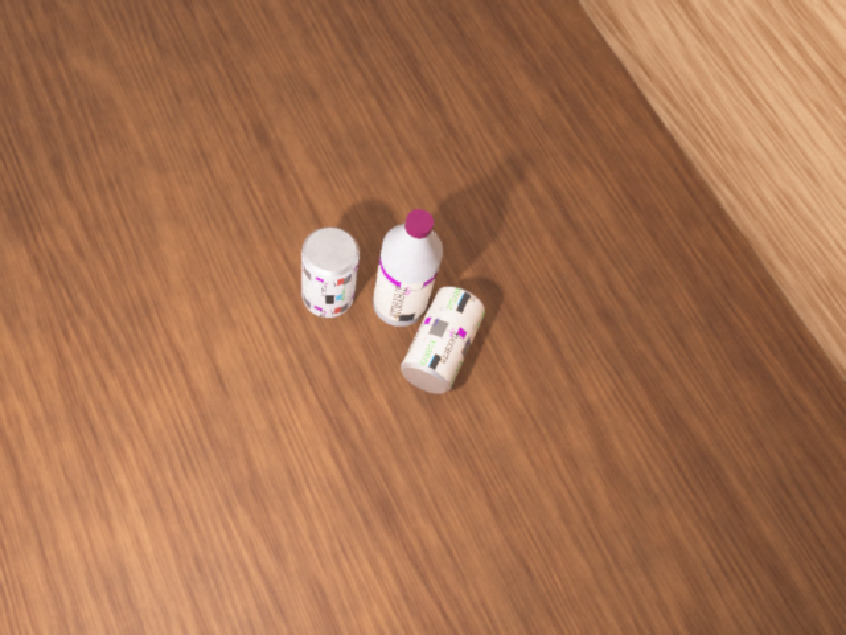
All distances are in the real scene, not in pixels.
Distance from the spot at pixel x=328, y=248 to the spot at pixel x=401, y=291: 9.9 cm
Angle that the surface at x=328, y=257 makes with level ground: 0 degrees
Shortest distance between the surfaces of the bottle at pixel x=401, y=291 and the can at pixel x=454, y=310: 0.5 cm
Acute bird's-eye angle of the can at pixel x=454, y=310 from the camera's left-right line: 66 degrees
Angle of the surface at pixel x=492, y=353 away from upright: 90 degrees
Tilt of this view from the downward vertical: 26 degrees
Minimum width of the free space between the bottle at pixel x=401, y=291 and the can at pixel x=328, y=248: 2.5 cm
